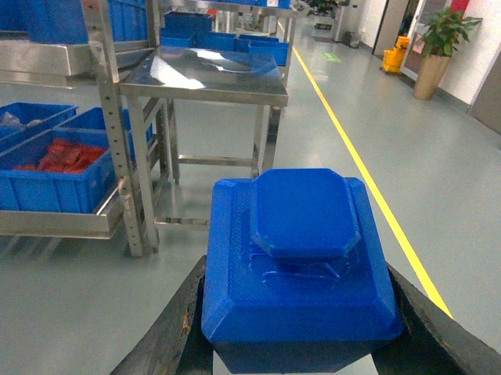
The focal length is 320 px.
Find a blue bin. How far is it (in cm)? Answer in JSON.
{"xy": [300, 297], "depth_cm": 6.7}
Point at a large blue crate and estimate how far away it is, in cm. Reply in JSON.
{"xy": [58, 116], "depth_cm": 160.0}
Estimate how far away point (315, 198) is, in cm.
7.2
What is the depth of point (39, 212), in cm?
105.3
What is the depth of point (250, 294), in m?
0.067
